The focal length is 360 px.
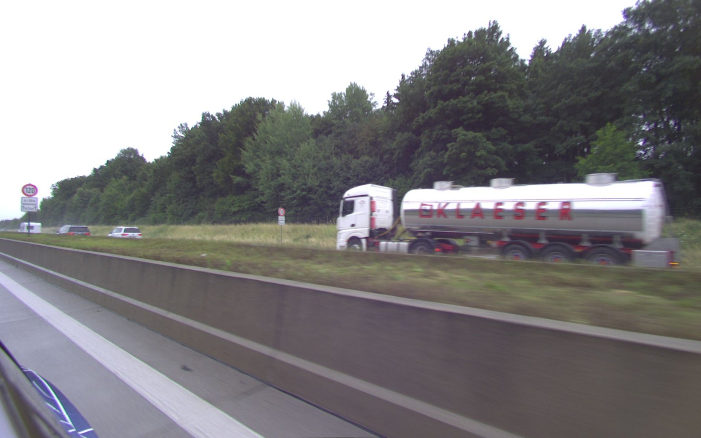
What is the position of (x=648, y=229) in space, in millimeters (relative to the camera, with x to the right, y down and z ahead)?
(9302, 351, 11165)

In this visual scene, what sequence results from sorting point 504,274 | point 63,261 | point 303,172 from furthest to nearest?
1. point 303,172
2. point 63,261
3. point 504,274

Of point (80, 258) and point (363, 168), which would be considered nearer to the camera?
point (80, 258)

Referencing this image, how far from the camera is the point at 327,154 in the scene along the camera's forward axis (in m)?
60.2

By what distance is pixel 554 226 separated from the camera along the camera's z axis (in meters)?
12.8

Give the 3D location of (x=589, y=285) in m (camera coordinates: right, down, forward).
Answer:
(2.23, 0.60, 3.33)

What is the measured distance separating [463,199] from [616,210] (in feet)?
16.9

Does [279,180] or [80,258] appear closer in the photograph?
[80,258]

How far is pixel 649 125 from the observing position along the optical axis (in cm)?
3570

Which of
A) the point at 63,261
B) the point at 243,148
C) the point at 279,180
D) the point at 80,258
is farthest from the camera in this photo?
the point at 243,148

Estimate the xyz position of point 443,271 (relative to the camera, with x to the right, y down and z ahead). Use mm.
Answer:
(1186, 631, 4412)

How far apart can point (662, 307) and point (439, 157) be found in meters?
41.8

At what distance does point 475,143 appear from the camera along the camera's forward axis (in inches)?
1501

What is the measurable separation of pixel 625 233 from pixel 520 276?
1040 cm

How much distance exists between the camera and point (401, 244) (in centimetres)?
1666

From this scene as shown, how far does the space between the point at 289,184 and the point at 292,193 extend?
175 centimetres

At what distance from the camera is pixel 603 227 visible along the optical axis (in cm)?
1195

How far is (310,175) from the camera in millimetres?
54960

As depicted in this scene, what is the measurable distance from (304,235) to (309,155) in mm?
21645

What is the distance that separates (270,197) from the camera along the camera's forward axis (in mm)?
59716

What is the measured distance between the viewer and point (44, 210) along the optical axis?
21733 mm

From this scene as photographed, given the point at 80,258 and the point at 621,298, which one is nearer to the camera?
the point at 621,298

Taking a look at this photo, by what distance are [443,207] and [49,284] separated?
13.4 meters
